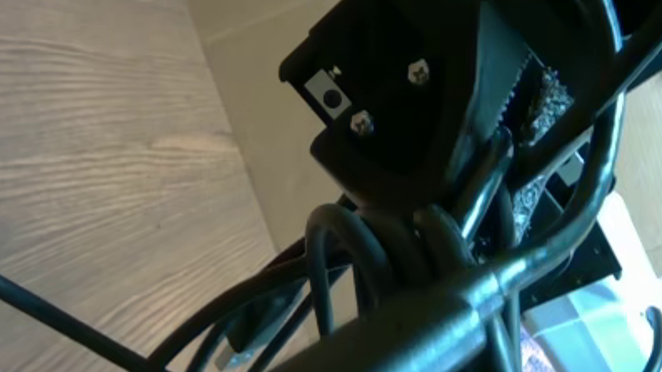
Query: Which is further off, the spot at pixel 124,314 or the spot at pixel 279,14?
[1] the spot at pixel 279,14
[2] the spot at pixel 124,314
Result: 1
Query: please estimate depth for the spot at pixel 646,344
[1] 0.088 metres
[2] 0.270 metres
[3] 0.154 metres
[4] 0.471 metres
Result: 2
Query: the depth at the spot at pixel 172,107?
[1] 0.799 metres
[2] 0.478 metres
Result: 1
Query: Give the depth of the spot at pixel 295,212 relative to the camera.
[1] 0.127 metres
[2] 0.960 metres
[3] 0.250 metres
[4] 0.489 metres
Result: 2
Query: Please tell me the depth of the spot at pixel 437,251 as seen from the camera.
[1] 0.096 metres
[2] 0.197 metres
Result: 1
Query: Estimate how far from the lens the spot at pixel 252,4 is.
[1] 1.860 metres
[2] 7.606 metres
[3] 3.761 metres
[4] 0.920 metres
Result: 4
